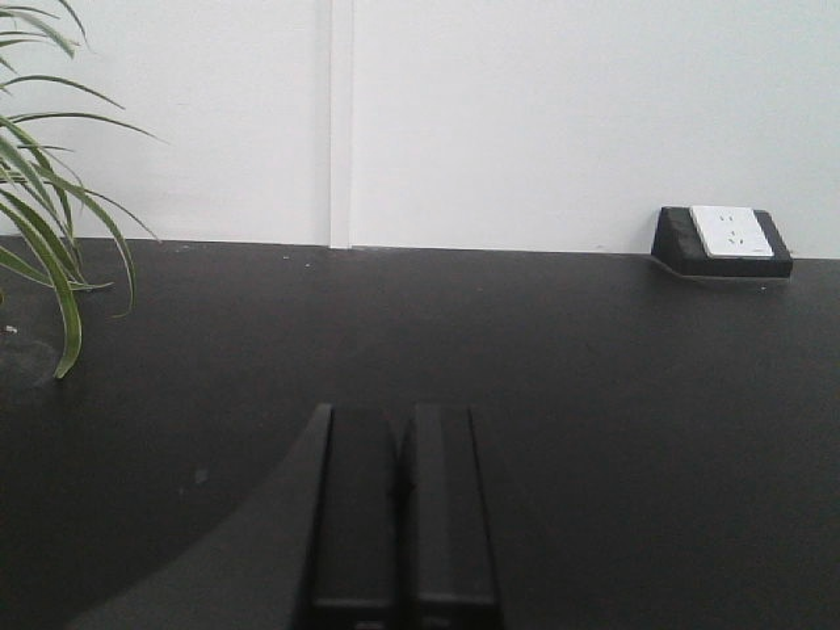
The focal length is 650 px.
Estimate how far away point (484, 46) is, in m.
0.790
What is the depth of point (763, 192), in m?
0.883
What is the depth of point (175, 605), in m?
0.067
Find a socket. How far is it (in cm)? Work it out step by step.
Position in the image: (730, 232)
Edge pixels: (697, 232), (763, 232)
Apparent span = 763 − 697 = 66 px
Actual span ≈ 8.9 cm
Distance = focal length × actual span ÷ apparent span = 650 × 8.9 ÷ 66 = 87.7 cm
